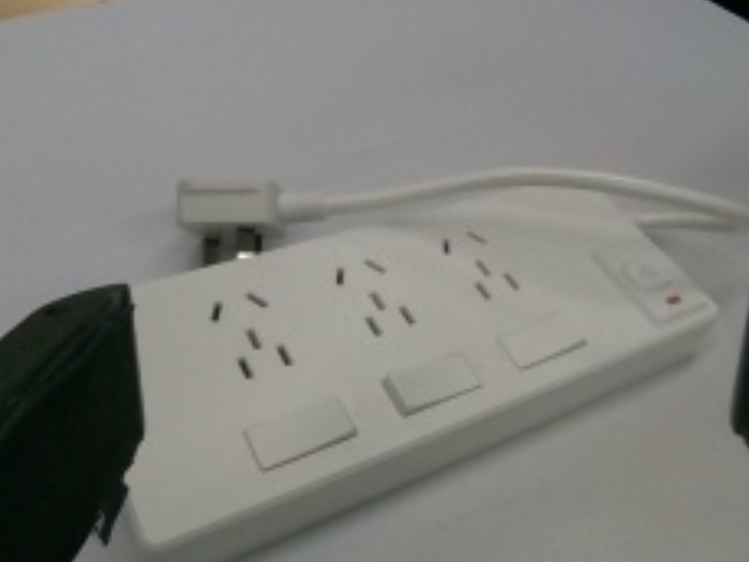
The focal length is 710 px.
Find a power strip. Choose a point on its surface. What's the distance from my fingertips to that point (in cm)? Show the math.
Where the fingertips would meet: pixel (420, 322), depth ≈ 11.4 cm
Power strip: pixel (351, 354), depth ≈ 22.1 cm
Forward = object depth - fingertip depth = 22.1 - 11.4 = 10.7 cm
Right of the fingertips ≈ -1.2 cm
Down from the fingertips ≈ 1.7 cm
Total distance = √(forward² + right² + down²) = √(10.7² + (-1.2)² + 1.7²) = 10.9 cm
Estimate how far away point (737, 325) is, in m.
0.291
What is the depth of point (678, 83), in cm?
42.8
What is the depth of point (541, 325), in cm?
24.0
